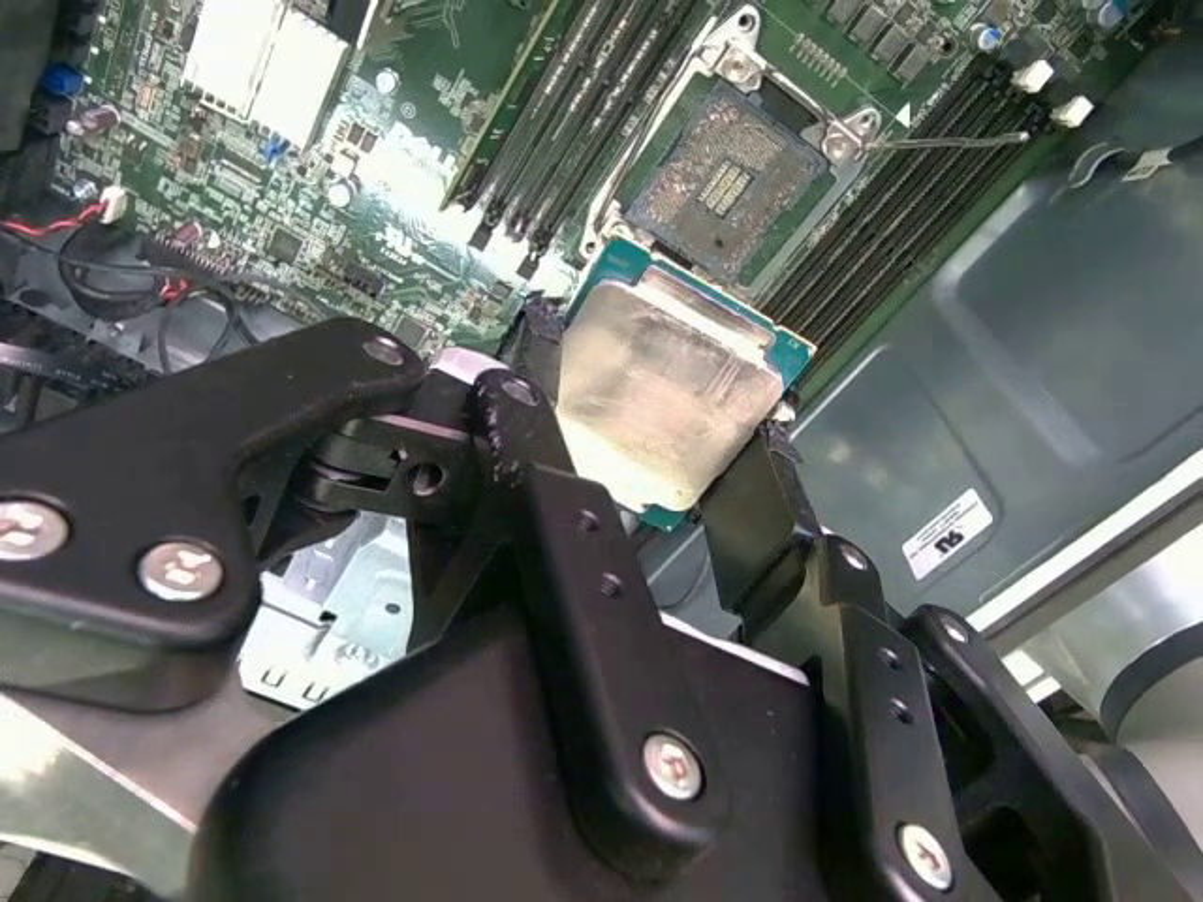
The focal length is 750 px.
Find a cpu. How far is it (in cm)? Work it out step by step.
Location: (670, 399)
Edge pixels: (564, 333), (746, 442)
Size in the image = √((746 − 564)² + (442 − 333)²) = 212 px
Actual size ≈ 4.2 cm
Depth = focal length × actual size ÷ size in the image = 750 × 4.2 ÷ 212 = 14.9 cm
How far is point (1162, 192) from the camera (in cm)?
22.3
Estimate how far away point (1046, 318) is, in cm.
23.9
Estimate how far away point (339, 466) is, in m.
0.10
